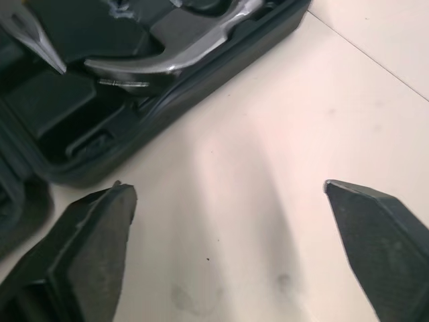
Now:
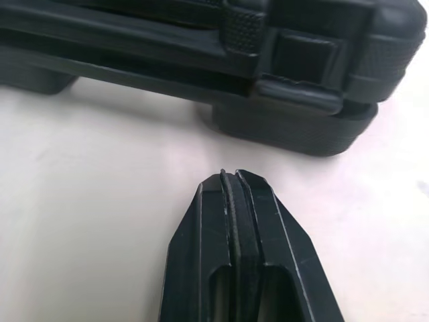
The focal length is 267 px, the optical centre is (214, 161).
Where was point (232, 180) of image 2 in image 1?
on the gripper
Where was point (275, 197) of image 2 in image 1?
on the gripper
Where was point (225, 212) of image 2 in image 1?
moved
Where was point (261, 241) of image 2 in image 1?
on the gripper
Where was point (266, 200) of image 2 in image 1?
on the gripper
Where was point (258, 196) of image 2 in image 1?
on the gripper
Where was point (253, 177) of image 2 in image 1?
on the gripper
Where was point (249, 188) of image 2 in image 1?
on the gripper
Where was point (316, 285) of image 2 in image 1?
on the gripper
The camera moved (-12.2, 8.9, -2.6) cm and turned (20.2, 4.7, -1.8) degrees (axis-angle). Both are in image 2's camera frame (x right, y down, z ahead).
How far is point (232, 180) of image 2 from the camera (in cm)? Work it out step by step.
Match in image 1: it moves with the camera, so can't triangulate
Depth by eye ≈ 7.9 cm
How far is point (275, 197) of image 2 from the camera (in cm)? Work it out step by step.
Match in image 1: it moves with the camera, so can't triangulate
Depth by eye ≈ 7.1 cm
